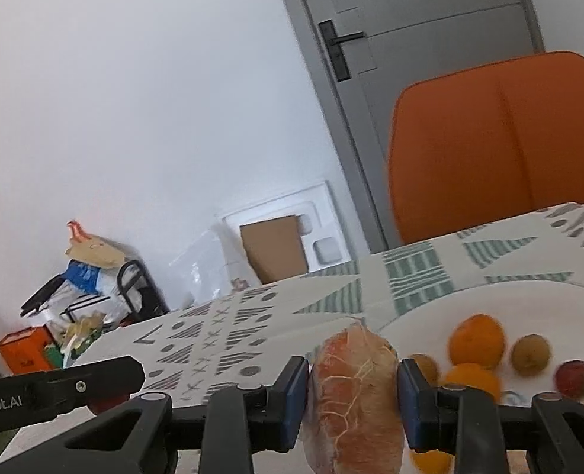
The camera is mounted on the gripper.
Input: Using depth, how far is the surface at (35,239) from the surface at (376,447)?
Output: A string stretched from the surface at (35,239) to the surface at (376,447) would measure 2.35m.
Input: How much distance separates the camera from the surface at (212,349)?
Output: The distance from the camera to the surface at (212,349) is 0.45m.
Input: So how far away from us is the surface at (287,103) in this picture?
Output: The range from the camera to the surface at (287,103) is 1.62m.
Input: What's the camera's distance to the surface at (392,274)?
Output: The camera sees the surface at (392,274) at a depth of 0.45m.
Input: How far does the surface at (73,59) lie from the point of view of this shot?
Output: The z-distance from the camera to the surface at (73,59) is 1.66m.
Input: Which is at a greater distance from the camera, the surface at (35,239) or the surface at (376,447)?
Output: Ranking the surface at (35,239) and the surface at (376,447) by depth, the farther comes out as the surface at (35,239).
